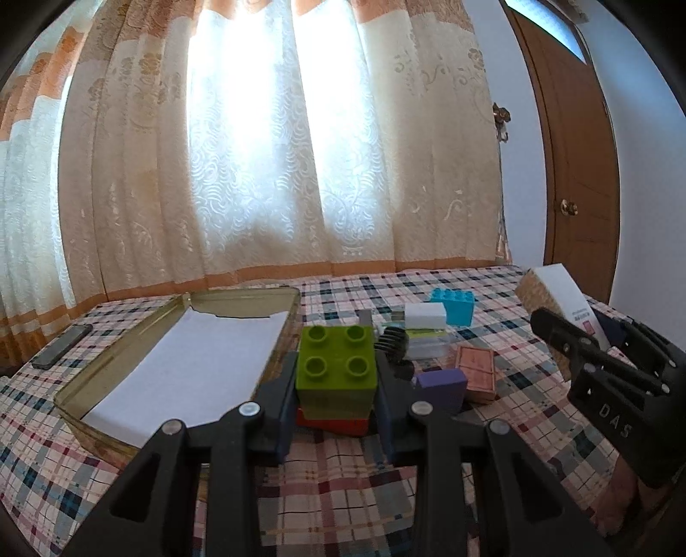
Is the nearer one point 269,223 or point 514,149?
point 269,223

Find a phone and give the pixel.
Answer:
[61, 345]

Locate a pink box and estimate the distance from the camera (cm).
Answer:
(476, 372), 21.2 cm

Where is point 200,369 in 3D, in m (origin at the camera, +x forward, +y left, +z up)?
(0.257, 0.150, -0.085)

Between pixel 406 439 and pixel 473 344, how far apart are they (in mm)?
265

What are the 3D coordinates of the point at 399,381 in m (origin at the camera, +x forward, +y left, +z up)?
(0.093, -0.024, -0.034)

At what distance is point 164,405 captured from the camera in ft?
0.64

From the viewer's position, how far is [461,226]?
575 mm

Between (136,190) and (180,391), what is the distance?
481mm

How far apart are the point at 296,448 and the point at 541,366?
271 mm

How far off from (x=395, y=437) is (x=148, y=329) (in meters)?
0.34

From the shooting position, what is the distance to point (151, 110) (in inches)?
14.24

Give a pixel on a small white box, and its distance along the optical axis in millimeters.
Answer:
(425, 316), 275 millimeters

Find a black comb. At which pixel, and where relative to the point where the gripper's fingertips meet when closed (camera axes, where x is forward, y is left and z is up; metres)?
(392, 340), offset (0.101, -0.053, -0.009)

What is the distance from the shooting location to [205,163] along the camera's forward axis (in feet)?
1.42

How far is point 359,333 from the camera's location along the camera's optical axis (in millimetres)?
108

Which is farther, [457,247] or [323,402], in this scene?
[457,247]

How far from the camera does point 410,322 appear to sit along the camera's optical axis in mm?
280

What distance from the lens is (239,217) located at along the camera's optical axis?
0.53m

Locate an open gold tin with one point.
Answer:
(77, 398)

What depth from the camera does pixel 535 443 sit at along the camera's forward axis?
0.13 m

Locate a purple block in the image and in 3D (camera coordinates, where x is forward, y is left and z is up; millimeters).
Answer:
(442, 385), at (176, -80, -69)

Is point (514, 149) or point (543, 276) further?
point (514, 149)
